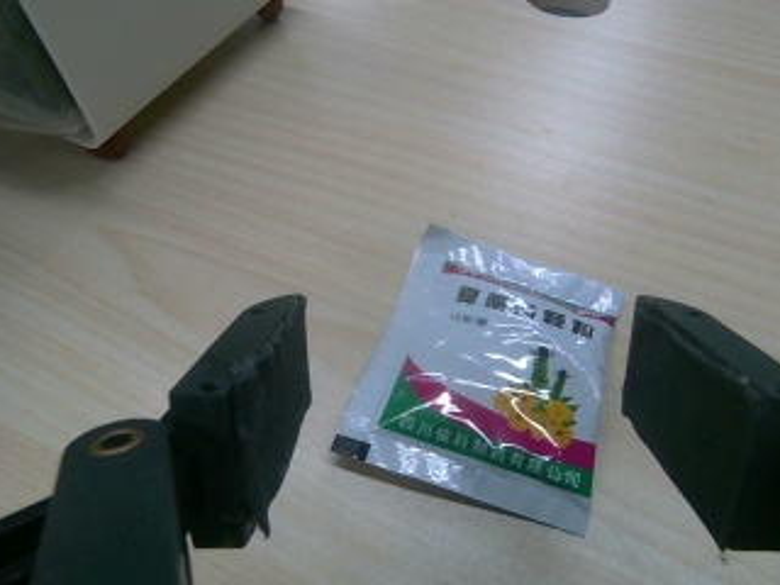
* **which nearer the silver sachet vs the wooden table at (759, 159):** The silver sachet.
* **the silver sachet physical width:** 6.7 cm.
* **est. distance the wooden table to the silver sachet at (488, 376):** 16.5 cm.
